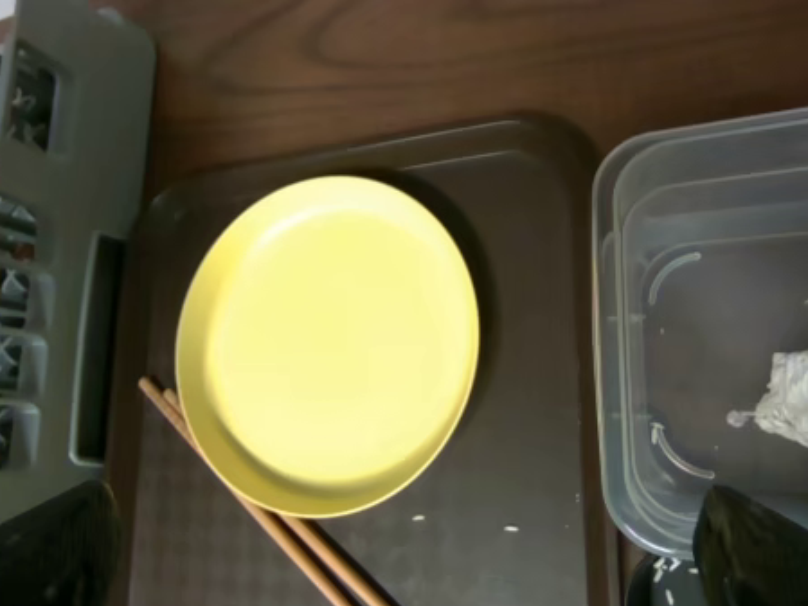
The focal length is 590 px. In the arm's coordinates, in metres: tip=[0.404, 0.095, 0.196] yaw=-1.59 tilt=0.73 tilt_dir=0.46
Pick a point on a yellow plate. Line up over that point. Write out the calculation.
Yellow plate: at (326, 331)
Where the gripper would land: (561, 475)
Offset right in the image: about -0.125 m
Offset up in the image: about 0.076 m
Image right, in the arm's axes = (cos(yaw), sin(yaw)) = (cos(-1.59), sin(-1.59)) = (-0.019, -1.000)
Image up, in the arm's axes = (-sin(yaw), cos(yaw)) = (1.000, -0.019)
Move = offset right * image right + offset up * image up = -0.125 * (-0.019, -1.000) + 0.076 * (1.000, -0.019) = (0.078, 0.124) m
New position = tip + move = (0.404, 0.095) + (0.078, 0.124) = (0.482, 0.219) m
Distance to move = sqrt(0.078^2 + 0.124^2) = 0.146 m
Lined up to begin with (within 0.02 m)? 0.146 >= 0.02, so no
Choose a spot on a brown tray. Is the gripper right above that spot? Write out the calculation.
Brown tray: at (495, 585)
Where the gripper would land: (561, 475)
Offset right in the image: about -0.032 m
Offset up in the image: about -0.052 m
Image right, in the arm's axes = (cos(yaw), sin(yaw)) = (cos(-1.59), sin(-1.59)) = (-0.019, -1.000)
Image up, in the arm's axes = (-sin(yaw), cos(yaw)) = (1.000, -0.019)
Move = offset right * image right + offset up * image up = -0.032 * (-0.019, -1.000) + (-0.052) * (1.000, -0.019) = (-0.051, 0.033) m
New position = tip + move = (0.404, 0.095) + (-0.051, 0.033) = (0.353, 0.128) m
Distance to move = sqrt((-0.051)^2 + 0.033^2) = 0.061 m
Lined up (within 0.02 m)? 0.061 >= 0.02, so no
